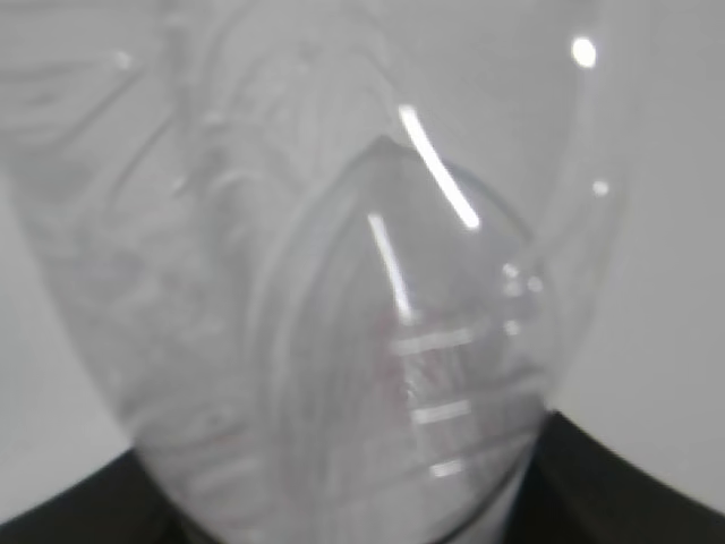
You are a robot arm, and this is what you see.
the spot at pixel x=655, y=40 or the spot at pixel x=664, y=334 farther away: spot at pixel x=655, y=40
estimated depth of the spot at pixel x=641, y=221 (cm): 31.3
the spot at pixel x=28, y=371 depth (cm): 28.8
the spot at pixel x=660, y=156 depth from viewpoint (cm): 32.0
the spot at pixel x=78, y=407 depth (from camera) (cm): 30.8
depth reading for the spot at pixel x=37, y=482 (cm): 29.1
